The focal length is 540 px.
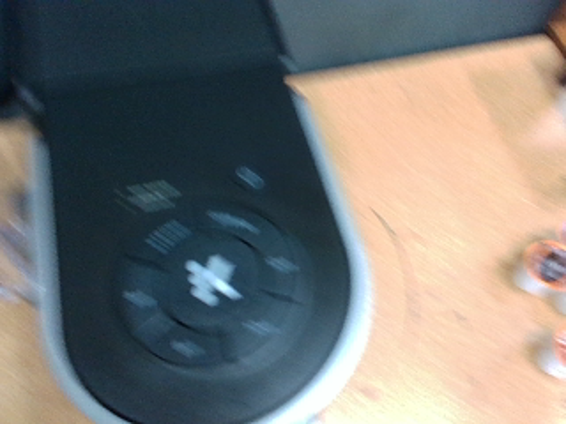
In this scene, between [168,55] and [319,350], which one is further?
[168,55]

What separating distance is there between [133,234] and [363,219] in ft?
1.283

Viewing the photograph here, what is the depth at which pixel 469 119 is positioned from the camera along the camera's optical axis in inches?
25.76

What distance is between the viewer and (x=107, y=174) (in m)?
0.217

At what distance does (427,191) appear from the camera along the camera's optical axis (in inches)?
23.62

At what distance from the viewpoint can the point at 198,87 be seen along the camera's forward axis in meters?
0.244

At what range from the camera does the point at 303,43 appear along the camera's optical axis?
627 millimetres

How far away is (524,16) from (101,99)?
0.670 m

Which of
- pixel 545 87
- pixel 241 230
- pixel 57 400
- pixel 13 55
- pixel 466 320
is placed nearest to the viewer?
pixel 241 230

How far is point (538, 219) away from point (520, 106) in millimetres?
155

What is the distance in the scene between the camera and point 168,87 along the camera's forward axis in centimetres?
24.2

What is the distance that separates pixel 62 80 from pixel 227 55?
73 mm

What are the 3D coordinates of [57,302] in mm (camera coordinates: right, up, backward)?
(-82, -32, -191)

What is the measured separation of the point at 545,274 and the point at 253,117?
41.2cm

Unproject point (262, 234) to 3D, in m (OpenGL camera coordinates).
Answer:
(-0.012, -0.009, -0.213)

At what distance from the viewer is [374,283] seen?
0.543 m

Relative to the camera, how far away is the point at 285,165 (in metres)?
0.230

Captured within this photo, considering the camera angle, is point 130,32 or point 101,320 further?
point 130,32

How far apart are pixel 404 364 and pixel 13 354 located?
0.346 meters

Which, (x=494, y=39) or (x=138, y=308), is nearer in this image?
(x=138, y=308)

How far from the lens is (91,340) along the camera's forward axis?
0.186m

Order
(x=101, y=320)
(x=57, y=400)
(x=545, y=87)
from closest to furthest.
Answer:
(x=101, y=320) → (x=57, y=400) → (x=545, y=87)

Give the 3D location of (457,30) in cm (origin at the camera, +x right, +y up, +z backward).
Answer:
(21.5, 23.5, -70.9)
